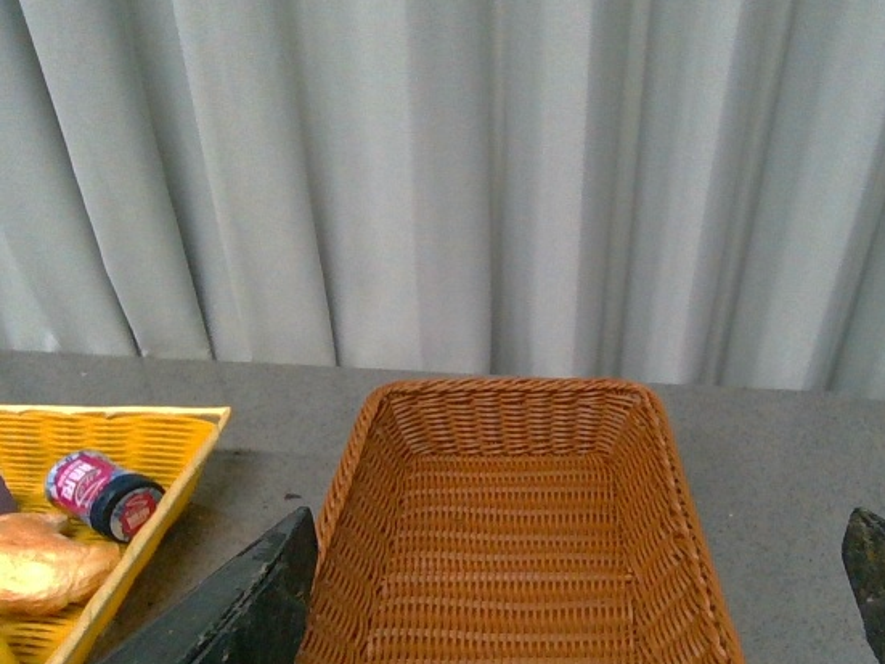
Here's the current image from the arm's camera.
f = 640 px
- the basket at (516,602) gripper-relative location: left by 8 mm, down by 263 mm and forward by 212 mm
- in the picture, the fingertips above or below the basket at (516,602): above
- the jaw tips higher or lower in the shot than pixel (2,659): higher
